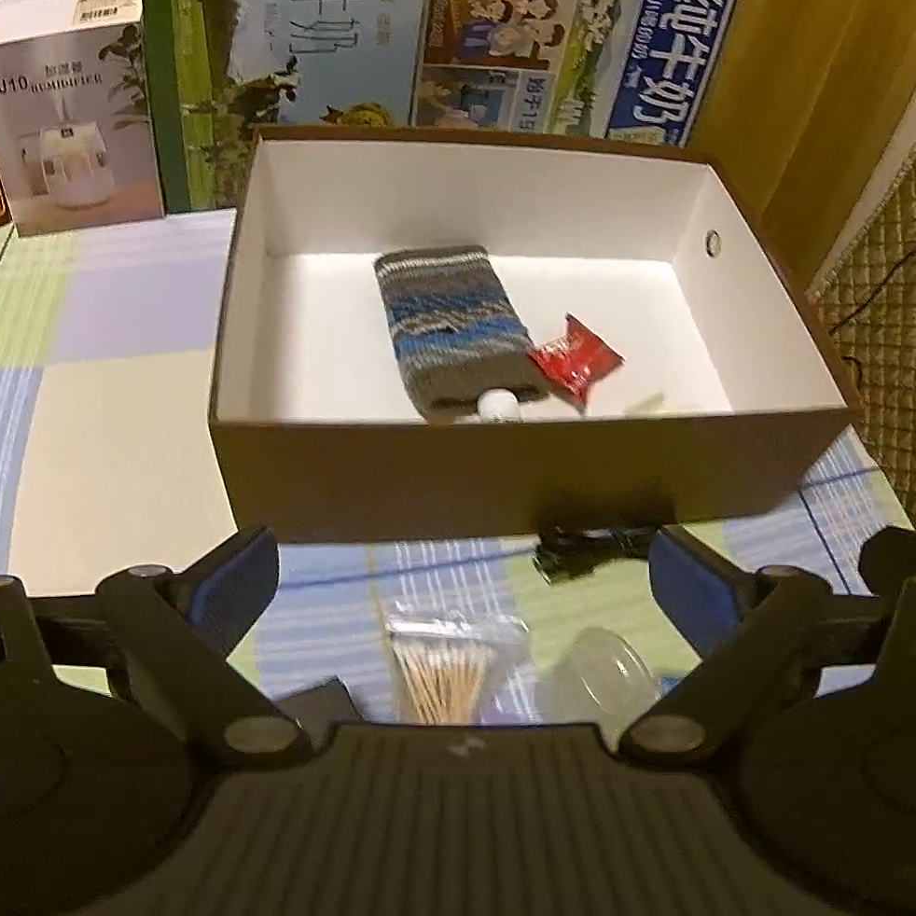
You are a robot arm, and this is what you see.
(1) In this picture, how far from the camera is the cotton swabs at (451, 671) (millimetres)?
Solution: 326 mm
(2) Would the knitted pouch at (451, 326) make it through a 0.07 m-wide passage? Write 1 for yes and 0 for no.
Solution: 0
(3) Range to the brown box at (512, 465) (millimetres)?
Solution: 332 mm
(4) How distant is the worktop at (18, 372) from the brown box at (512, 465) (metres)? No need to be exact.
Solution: 0.35 m
